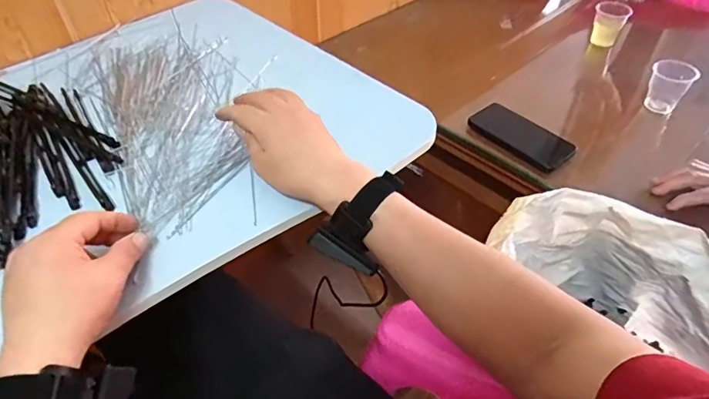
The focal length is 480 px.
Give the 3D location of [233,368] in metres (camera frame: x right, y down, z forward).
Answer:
(-0.121, 0.169, 0.477)

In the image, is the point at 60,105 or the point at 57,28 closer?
the point at 60,105

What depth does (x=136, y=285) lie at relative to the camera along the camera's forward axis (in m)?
0.394

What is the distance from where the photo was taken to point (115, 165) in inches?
19.40

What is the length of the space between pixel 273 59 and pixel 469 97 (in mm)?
758

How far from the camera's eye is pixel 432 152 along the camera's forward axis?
35.36 inches

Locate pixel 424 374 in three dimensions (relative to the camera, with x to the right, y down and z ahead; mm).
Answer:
(66, 166, 451)

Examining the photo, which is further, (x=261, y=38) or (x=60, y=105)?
(x=261, y=38)

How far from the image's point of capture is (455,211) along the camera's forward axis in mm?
957

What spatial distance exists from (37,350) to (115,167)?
23.1cm

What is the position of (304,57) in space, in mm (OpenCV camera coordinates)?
(-65, -187, 629)

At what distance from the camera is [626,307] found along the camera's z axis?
73.7 centimetres

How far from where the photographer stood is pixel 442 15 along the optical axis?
118.6 cm

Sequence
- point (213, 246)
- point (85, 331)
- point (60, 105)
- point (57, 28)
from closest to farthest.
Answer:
point (85, 331), point (213, 246), point (60, 105), point (57, 28)

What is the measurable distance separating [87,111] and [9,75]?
161 millimetres

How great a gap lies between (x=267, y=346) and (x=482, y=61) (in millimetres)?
964

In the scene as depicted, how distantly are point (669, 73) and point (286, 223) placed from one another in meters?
0.709

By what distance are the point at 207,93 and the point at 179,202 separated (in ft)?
0.589

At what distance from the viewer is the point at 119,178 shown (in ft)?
1.580

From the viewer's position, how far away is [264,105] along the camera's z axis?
460 mm

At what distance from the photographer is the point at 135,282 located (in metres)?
0.395

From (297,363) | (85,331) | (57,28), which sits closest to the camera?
(85,331)

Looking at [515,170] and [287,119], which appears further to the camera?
[515,170]
